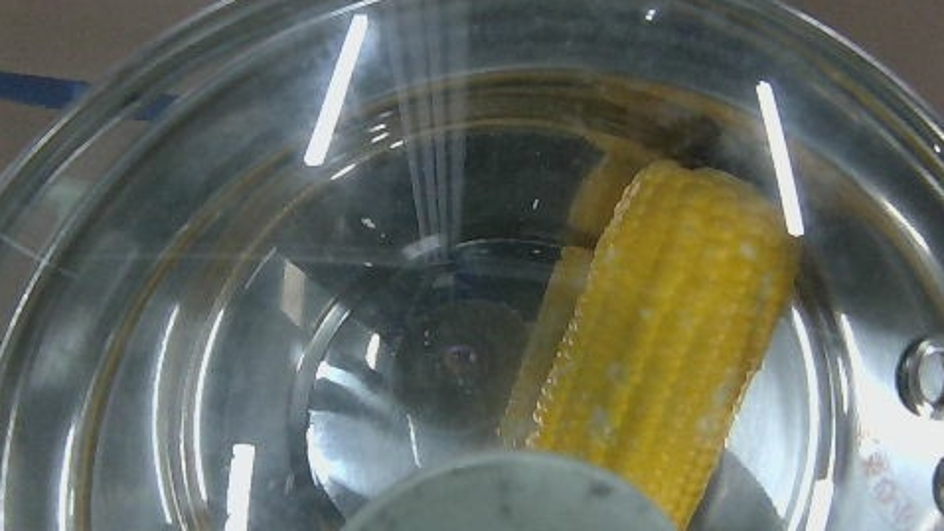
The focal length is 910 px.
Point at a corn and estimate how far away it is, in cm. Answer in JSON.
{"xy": [680, 328], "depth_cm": 22.5}
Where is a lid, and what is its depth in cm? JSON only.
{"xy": [301, 350], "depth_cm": 25.5}
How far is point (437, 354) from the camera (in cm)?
27.5
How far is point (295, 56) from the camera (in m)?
0.193
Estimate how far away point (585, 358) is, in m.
0.237
